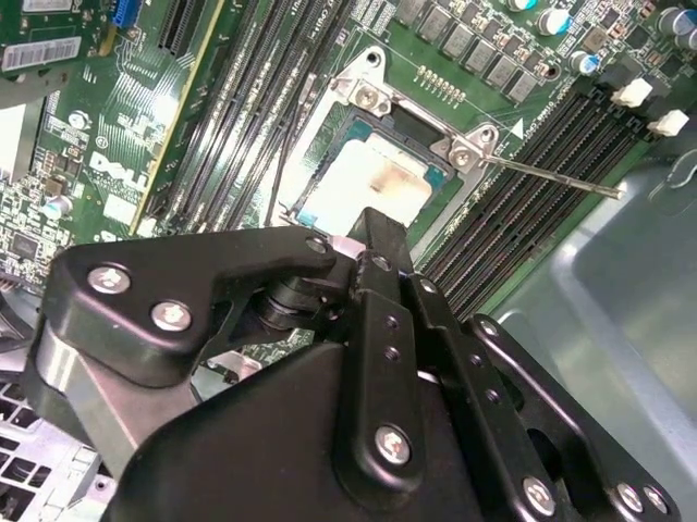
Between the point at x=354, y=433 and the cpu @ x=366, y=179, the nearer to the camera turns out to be the point at x=354, y=433.
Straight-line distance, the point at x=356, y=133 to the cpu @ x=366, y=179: 2.0 centimeters.
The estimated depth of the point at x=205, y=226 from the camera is 20.1 centimeters.
